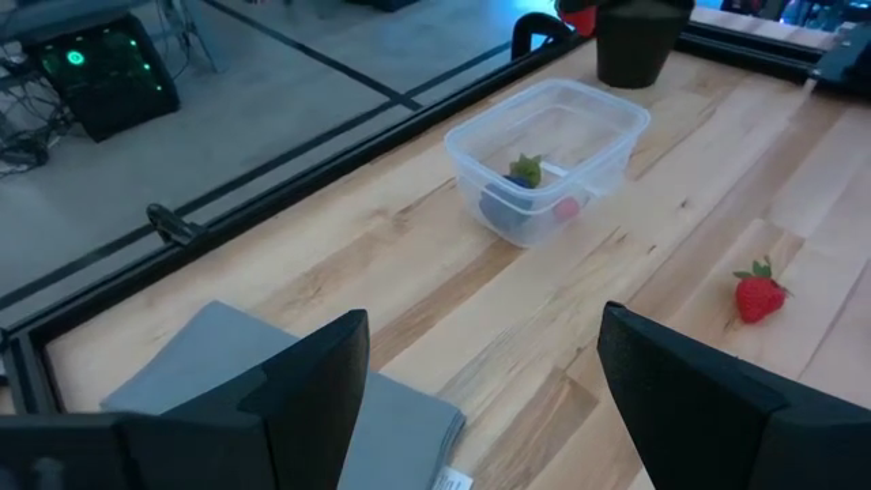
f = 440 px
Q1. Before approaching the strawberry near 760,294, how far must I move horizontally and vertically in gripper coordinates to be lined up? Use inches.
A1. The gripper should go 9.3 in to the right and 3.6 in down.

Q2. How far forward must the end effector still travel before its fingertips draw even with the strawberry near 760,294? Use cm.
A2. 20.8 cm from the fingertips.

